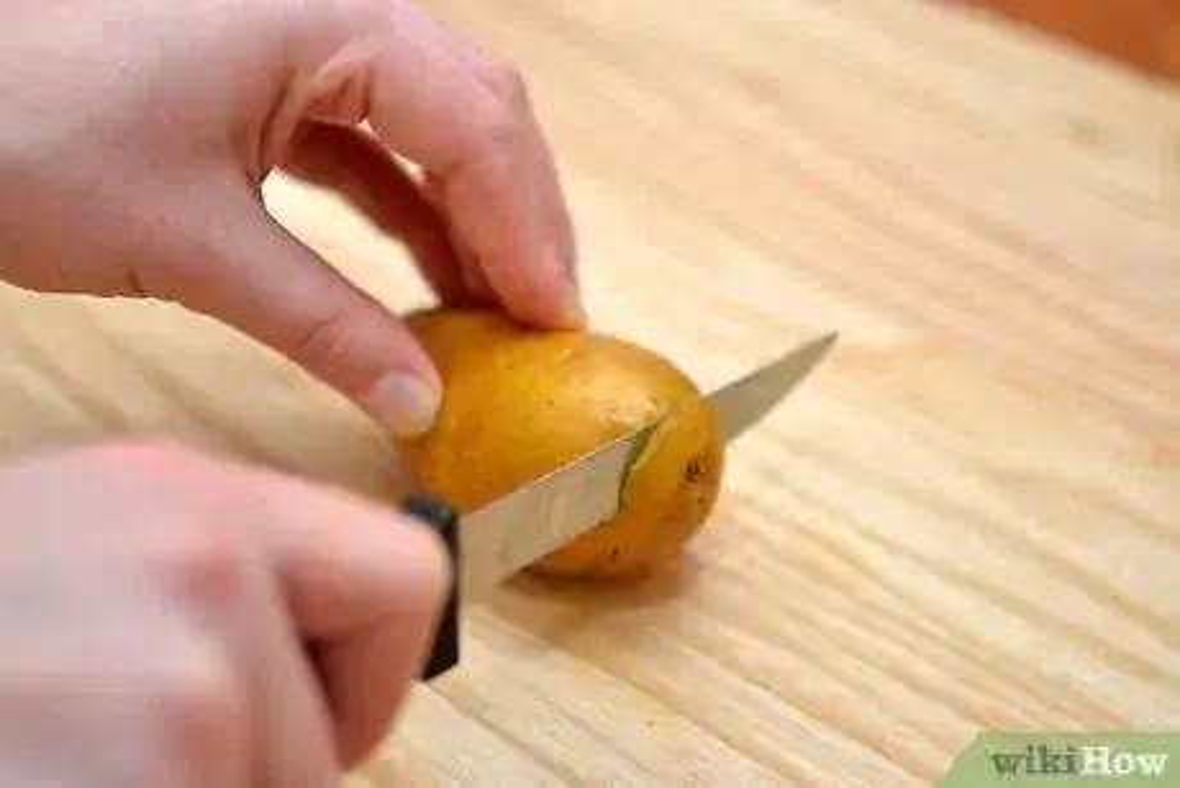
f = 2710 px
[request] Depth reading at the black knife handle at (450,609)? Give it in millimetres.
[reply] 473 mm.
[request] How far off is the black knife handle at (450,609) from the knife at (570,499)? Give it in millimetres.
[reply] 78 mm.
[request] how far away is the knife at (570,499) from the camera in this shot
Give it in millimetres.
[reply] 546 mm.
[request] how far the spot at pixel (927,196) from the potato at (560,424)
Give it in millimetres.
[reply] 211 mm.
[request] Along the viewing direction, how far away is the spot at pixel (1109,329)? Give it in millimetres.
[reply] 702 mm.
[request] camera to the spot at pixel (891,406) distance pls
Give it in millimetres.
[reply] 664 mm.
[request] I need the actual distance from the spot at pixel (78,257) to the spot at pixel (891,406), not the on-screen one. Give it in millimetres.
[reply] 204 mm.
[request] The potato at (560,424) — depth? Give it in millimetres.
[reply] 571 mm.
